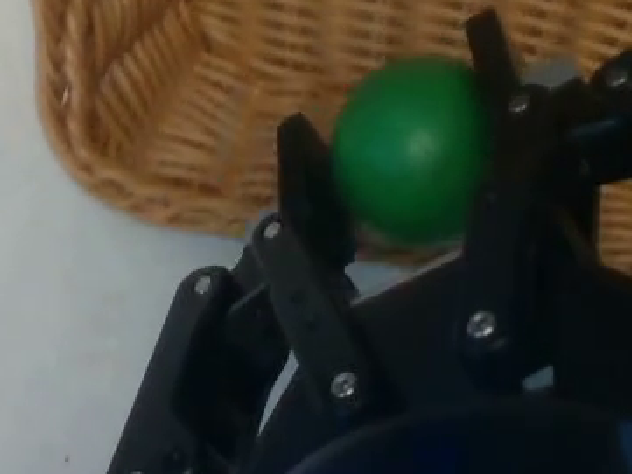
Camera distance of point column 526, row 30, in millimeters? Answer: 318 mm
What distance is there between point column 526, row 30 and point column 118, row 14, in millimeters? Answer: 119 mm
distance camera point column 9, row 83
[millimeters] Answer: 343 mm
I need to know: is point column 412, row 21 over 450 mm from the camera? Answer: no
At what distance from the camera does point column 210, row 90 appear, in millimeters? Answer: 320 mm
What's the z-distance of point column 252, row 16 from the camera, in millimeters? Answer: 317 mm
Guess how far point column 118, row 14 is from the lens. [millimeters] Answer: 286 mm
